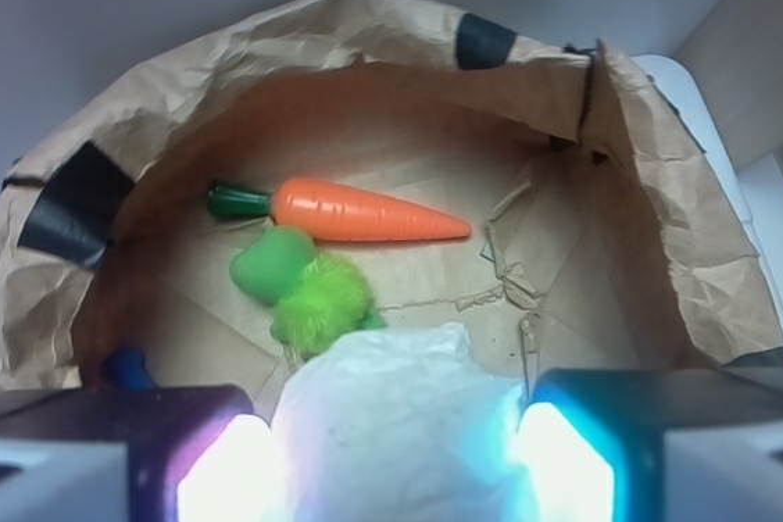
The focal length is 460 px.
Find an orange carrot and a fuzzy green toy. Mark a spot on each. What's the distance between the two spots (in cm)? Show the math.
Orange carrot: at (367, 210), depth ≈ 24.7 cm
Fuzzy green toy: at (322, 303), depth ≈ 21.9 cm
Gap across the image ≈ 5.1 cm
Depth gap = 24.7 − 21.9 = 2.8 cm
Straight-line distance = √(gap across the image² + depth gap²) = √(5.1² + 2.8²) = 5.8 cm
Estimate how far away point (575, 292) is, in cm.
23.7
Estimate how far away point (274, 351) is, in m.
0.243
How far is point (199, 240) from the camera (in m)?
0.260
